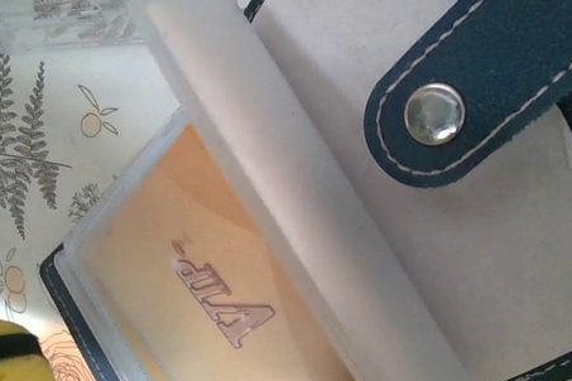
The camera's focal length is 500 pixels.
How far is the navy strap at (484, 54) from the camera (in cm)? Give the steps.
Physical size ~ 2.1 cm
Edge pixels: (448, 12), (537, 116)
Size in the image = sqrt((537 - 448)**2 + (116 - 12)**2) = 137 px
Depth = focal length * physical size / size in the image = 500 * 2.1 / 137 = 7.7 cm
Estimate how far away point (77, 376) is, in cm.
17.1
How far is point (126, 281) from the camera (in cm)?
13.9
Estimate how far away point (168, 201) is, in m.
0.13
